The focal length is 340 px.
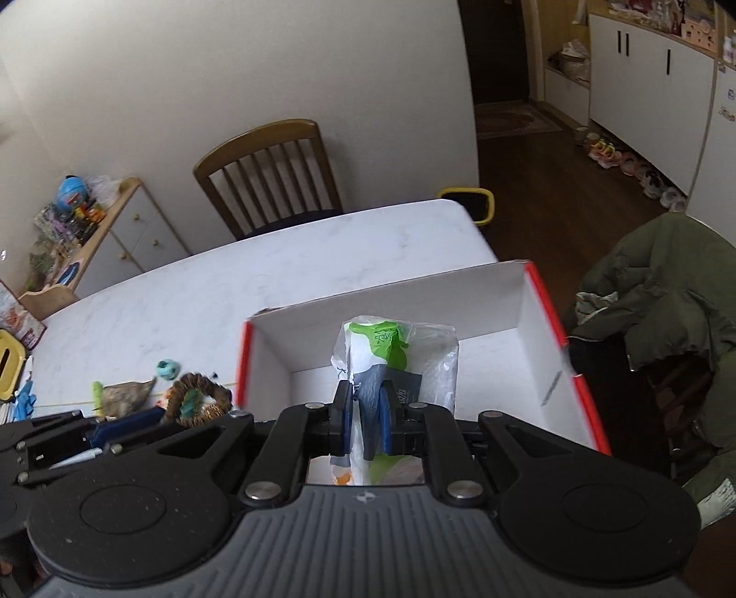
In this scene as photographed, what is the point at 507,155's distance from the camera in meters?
1.928

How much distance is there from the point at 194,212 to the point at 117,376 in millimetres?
962

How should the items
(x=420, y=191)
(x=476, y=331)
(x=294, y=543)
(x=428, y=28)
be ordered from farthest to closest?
(x=420, y=191), (x=428, y=28), (x=476, y=331), (x=294, y=543)

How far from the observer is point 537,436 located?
2.93 inches

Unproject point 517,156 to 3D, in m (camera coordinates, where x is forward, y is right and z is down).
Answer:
(1.899, 0.976, -0.961)

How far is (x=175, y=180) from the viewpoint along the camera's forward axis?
1.125 meters

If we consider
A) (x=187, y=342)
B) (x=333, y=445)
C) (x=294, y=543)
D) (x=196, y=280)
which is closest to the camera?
(x=294, y=543)

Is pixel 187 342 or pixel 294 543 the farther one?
pixel 187 342

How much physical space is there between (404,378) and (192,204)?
1367 millimetres

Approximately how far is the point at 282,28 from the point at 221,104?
0.332m

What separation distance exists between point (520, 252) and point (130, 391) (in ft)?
4.920

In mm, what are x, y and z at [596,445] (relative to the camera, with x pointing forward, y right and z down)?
(186, 162, 98)

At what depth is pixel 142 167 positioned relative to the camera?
1.049 metres

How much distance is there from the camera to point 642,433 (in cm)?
48.5

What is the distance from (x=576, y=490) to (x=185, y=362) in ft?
1.705

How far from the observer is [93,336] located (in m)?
0.578

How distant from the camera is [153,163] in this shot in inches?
41.39

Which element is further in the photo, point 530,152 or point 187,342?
point 530,152

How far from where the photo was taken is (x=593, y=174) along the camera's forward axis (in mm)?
1652

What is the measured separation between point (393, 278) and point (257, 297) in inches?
8.21

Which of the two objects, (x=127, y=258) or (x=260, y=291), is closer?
(x=260, y=291)

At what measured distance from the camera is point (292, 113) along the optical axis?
1.023m

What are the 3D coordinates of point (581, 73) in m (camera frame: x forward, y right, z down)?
(1.620, 1.508, -1.622)
